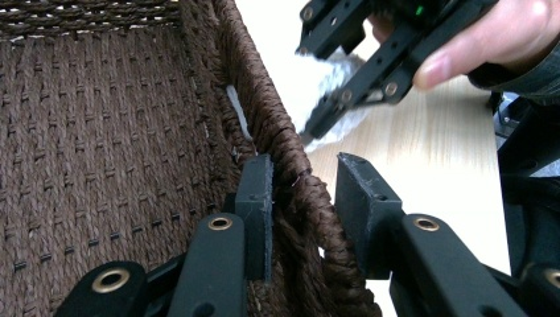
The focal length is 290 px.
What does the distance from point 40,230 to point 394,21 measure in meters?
0.238

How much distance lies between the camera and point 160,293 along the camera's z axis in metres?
0.063

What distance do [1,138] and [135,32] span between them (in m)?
0.134

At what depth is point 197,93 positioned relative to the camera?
0.783 ft

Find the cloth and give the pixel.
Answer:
(330,65)

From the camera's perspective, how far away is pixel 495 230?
0.229 meters

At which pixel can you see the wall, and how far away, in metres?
(264,112), 0.111 metres

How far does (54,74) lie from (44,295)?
0.549 feet

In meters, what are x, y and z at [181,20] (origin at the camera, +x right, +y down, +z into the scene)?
(-0.092, -0.128, 0.265)

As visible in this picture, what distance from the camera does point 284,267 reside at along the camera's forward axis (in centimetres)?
10.8

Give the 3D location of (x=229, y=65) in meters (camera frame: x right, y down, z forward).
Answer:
(-0.029, -0.053, 0.164)

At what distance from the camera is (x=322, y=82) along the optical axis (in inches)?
6.33

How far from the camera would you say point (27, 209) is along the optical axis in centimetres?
18.0

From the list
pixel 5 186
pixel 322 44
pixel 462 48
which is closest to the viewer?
pixel 462 48

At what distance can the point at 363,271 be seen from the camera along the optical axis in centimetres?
7.7

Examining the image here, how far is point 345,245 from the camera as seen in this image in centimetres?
8.1

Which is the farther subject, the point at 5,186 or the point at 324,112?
the point at 5,186

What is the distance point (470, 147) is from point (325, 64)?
19.3 cm

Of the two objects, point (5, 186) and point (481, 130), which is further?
point (481, 130)
